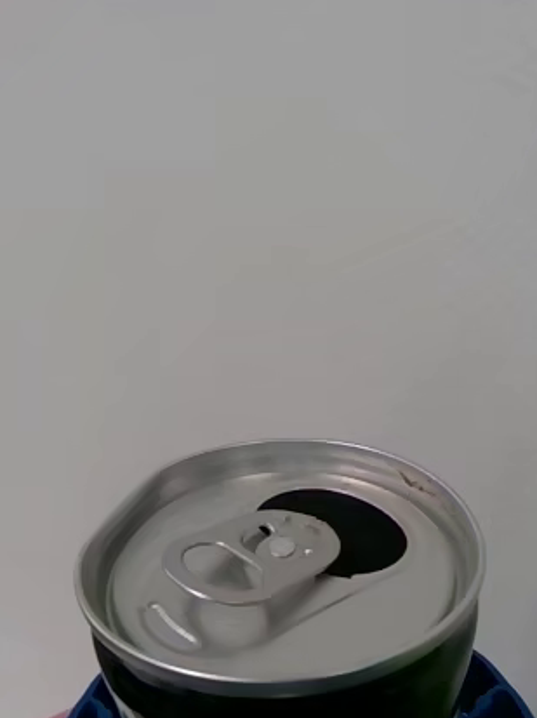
viewer distance to point x=511, y=484 - 19 centimeters
viewer distance to point x=256, y=192 - 22 centimeters
viewer distance to point x=136, y=160 - 24 centimeters
viewer distance to point x=426, y=176 - 19 centimeters
viewer distance to point x=517, y=578 - 20 centimeters
